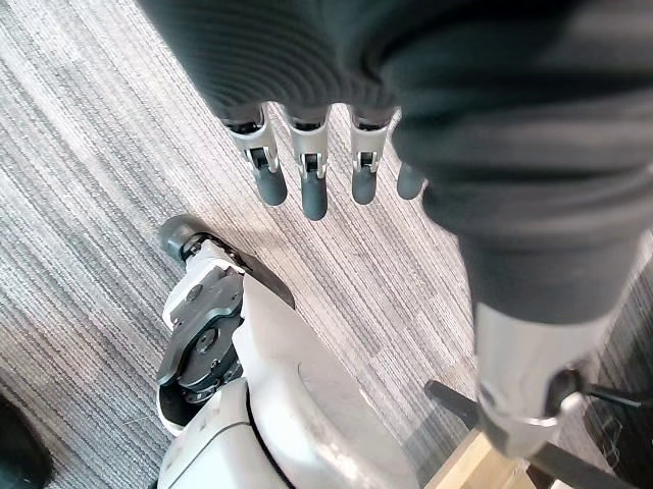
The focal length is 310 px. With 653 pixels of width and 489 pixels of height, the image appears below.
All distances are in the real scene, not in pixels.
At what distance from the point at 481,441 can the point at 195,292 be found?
0.407 metres

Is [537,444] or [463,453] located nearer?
[537,444]

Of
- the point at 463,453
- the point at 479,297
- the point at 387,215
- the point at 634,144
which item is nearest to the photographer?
the point at 634,144

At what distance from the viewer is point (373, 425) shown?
0.093 m

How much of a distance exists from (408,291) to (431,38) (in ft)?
1.659

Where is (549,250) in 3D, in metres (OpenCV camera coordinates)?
(0.036, 0.000, 0.052)

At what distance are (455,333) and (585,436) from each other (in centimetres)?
40.0

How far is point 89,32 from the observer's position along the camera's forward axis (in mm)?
394

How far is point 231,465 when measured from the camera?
6.1 centimetres

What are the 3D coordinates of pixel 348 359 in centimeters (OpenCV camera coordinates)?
(2.0, 17.1, 49.0)

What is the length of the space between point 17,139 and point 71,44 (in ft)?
0.455

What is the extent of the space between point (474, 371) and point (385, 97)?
607 mm

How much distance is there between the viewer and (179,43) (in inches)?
2.46

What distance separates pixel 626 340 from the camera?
2.306 feet

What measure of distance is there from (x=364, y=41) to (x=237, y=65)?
0.032 m

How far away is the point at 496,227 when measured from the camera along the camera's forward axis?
0.053 meters

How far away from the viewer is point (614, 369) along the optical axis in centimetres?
68.5

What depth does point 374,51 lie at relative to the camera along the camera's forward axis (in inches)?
2.15

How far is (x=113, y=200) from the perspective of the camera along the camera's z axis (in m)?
0.407

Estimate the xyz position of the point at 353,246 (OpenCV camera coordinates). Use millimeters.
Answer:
(29, -10, 501)

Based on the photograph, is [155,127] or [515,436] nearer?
[515,436]

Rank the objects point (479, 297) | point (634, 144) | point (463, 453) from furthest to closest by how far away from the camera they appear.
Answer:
point (463, 453)
point (479, 297)
point (634, 144)

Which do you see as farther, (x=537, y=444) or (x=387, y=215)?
(x=387, y=215)
